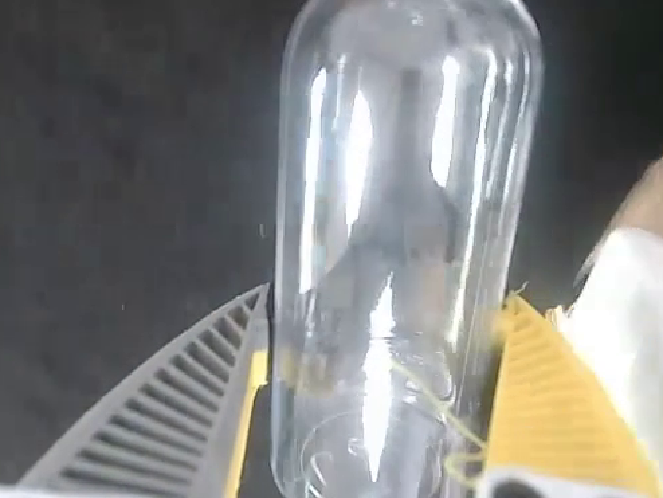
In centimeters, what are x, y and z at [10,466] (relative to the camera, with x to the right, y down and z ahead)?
(-15.4, 10.4, 30.2)

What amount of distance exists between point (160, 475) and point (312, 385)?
1.45 inches

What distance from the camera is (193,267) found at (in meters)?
0.227

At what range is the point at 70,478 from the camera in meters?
0.082

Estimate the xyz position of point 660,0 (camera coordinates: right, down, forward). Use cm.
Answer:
(8.6, -6.5, 15.6)

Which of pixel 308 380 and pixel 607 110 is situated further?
pixel 607 110

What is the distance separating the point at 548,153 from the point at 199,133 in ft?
0.369

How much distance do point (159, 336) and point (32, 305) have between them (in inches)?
2.26

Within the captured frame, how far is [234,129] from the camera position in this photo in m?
0.201

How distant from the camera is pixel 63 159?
22.3cm

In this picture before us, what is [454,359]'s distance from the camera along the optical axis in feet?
0.371

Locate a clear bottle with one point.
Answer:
[400,212]

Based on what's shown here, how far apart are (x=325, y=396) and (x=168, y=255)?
0.130m

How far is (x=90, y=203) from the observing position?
228 mm

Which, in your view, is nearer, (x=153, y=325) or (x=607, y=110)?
(x=607, y=110)

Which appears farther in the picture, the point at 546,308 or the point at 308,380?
the point at 546,308

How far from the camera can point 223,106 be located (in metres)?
0.199

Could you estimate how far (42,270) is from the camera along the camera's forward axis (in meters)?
0.247
